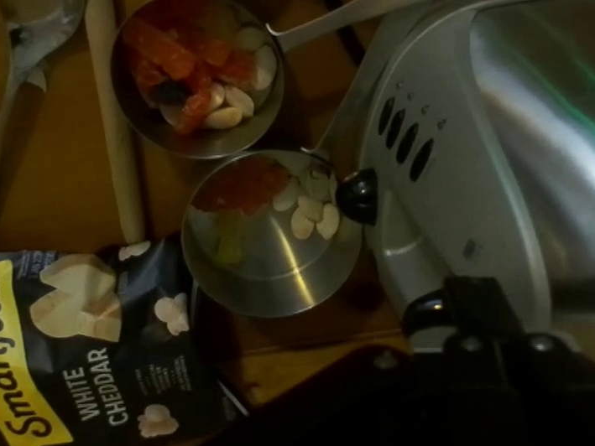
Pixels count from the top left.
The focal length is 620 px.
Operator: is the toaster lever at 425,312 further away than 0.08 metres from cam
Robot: Yes.
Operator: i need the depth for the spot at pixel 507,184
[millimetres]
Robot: 176 millimetres.
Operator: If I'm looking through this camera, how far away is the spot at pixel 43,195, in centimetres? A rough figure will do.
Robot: 32 centimetres.
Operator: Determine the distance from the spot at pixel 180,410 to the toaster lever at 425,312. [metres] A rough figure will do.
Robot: 0.17 metres.
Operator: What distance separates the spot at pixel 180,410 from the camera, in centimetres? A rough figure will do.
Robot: 31 centimetres.
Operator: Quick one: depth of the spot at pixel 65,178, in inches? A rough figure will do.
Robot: 12 inches.
